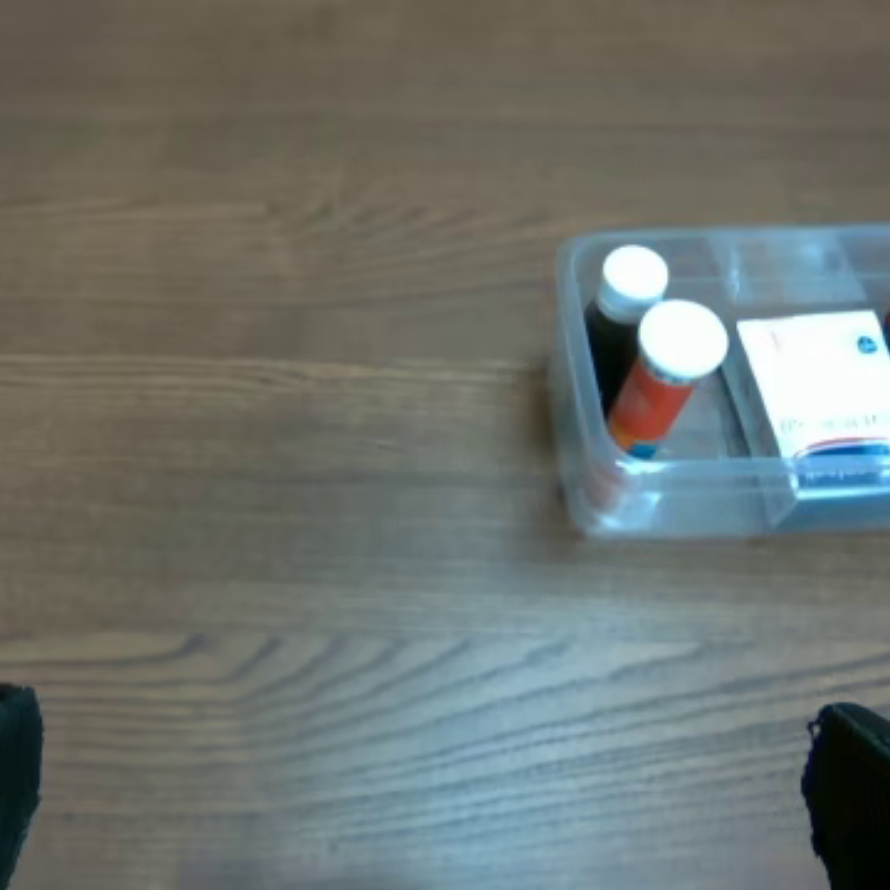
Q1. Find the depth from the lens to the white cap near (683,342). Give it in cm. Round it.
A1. 31

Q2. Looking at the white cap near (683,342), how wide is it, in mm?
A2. 33

